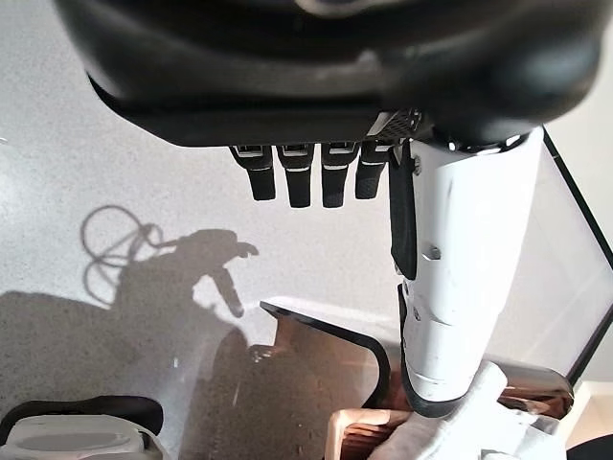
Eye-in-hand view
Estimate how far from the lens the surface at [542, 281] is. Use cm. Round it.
94 cm.
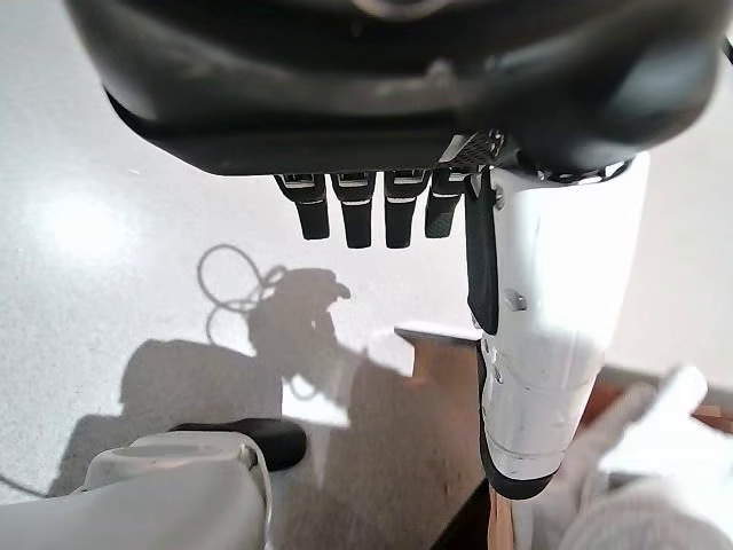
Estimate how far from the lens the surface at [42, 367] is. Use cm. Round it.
45 cm.
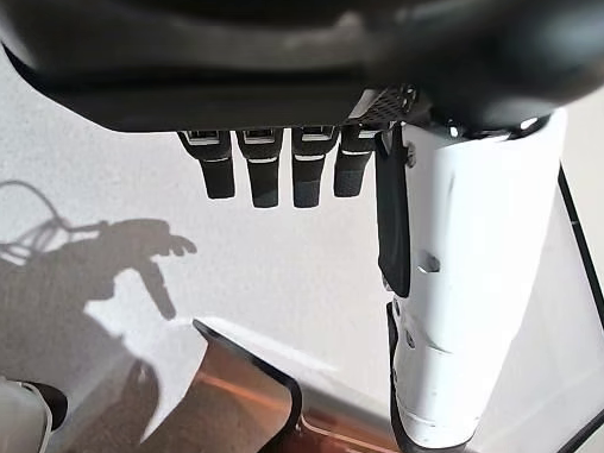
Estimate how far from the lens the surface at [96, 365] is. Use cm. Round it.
50 cm.
